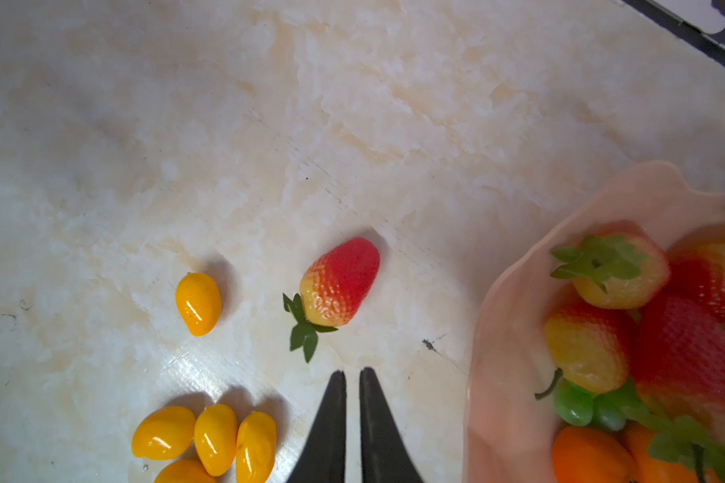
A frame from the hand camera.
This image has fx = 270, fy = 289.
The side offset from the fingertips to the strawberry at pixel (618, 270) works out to 12.9 cm to the right.
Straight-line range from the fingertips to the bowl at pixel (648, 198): 17.6 cm.
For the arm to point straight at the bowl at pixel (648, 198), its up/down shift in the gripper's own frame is 3.9 cm up.
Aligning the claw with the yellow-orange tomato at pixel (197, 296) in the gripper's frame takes 10.3 cm to the left and 2.5 cm down.
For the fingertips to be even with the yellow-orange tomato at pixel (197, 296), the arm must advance 7.7 cm.
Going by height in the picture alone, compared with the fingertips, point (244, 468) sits lower.
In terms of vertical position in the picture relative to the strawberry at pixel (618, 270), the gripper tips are further down.
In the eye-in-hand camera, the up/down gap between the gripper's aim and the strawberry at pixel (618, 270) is 1.4 cm up.
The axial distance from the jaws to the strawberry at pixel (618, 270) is 4.9 cm.
